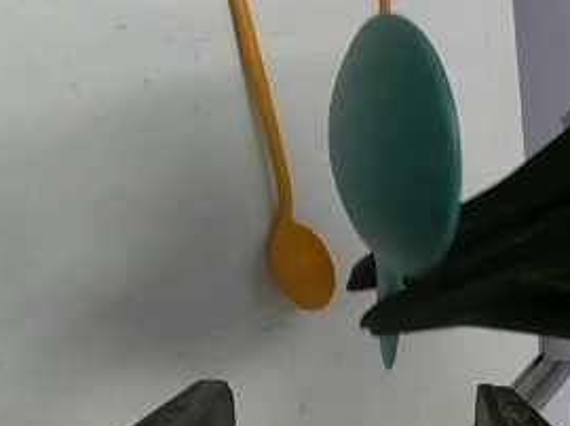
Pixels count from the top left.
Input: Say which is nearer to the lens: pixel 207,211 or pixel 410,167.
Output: Pixel 410,167.
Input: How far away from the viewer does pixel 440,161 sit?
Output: About 130 millimetres.
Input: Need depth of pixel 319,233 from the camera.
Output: About 432 millimetres.
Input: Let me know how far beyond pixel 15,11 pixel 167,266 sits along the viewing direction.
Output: About 52 millimetres.
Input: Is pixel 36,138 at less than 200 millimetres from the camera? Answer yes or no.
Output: No.
